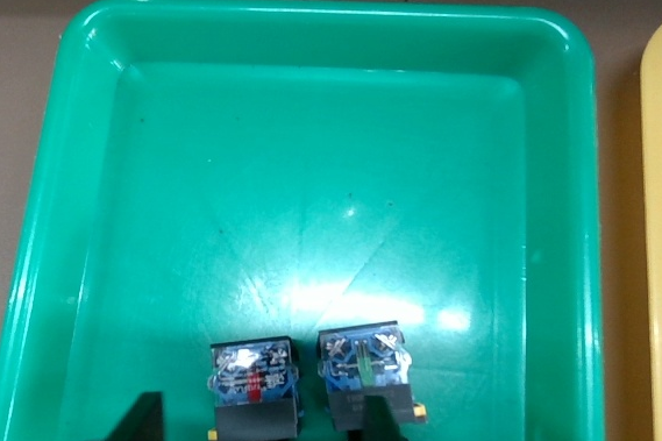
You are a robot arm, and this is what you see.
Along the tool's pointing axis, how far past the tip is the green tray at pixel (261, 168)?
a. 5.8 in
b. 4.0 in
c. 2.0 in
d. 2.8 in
d. 2.8 in
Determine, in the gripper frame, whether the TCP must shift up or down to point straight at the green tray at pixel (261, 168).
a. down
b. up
b. up
